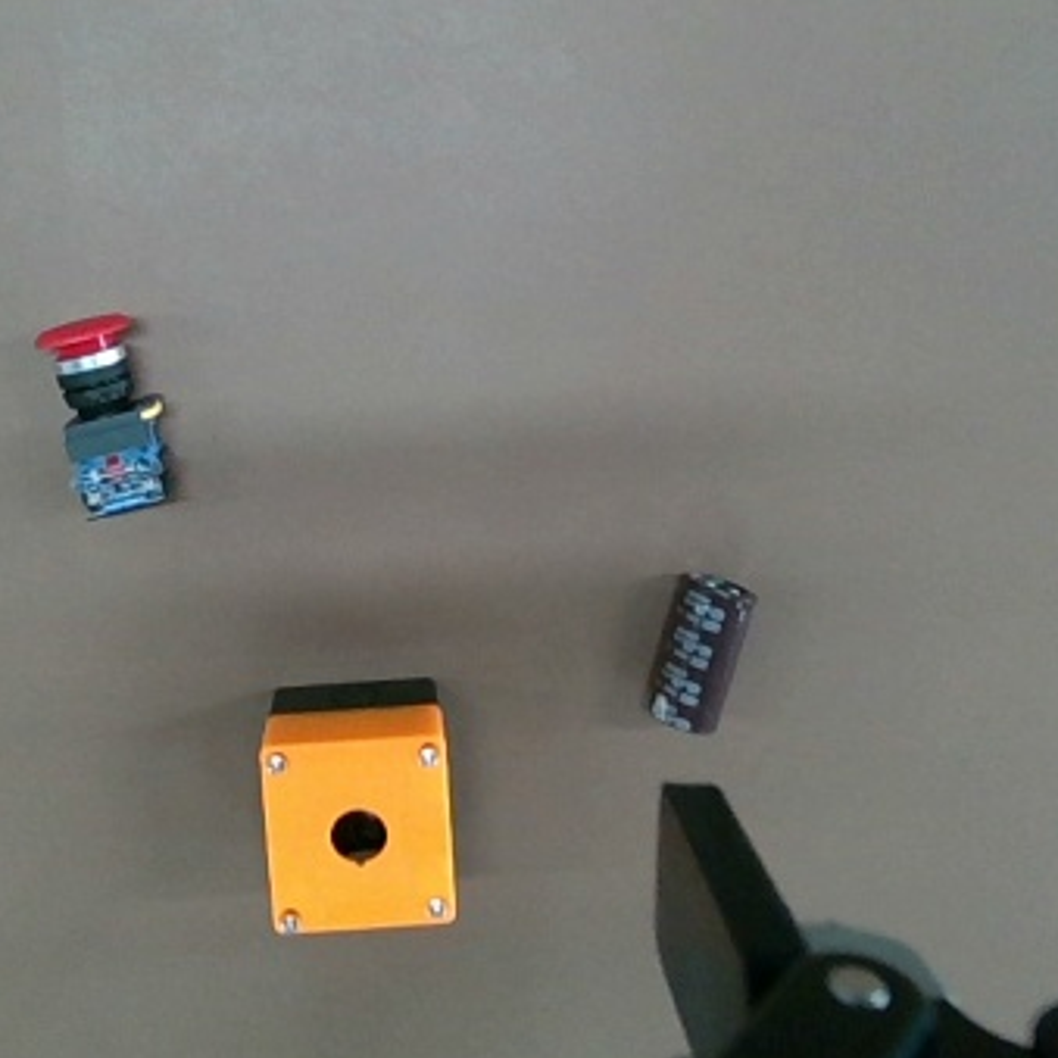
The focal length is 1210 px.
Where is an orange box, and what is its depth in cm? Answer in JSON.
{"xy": [357, 756], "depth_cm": 46.9}
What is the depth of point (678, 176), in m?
0.503
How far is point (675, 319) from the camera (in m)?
0.510
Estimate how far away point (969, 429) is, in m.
0.519
